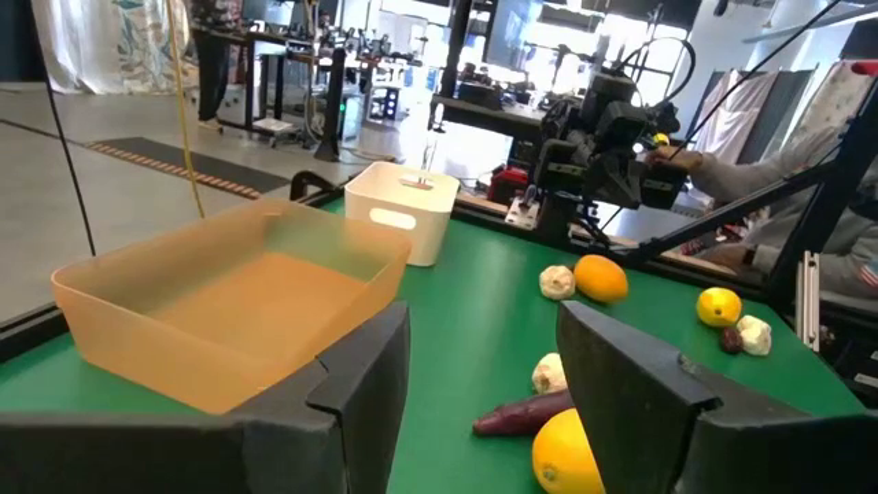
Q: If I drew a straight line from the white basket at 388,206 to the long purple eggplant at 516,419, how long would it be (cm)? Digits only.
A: 31
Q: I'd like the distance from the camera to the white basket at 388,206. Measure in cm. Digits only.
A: 55
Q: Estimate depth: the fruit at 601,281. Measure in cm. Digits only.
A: 58
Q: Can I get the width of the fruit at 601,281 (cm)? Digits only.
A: 7
